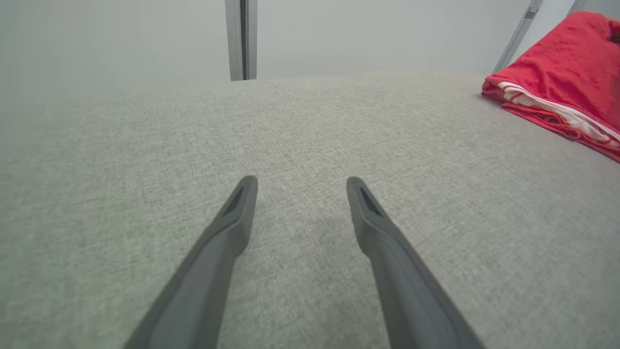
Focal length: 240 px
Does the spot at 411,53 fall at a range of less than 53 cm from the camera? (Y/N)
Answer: N
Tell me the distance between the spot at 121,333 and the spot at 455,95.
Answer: approximately 34.8 cm
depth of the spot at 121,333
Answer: approximately 7.2 cm
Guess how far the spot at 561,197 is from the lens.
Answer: approximately 15.4 cm
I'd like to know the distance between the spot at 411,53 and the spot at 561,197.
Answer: approximately 70.7 cm
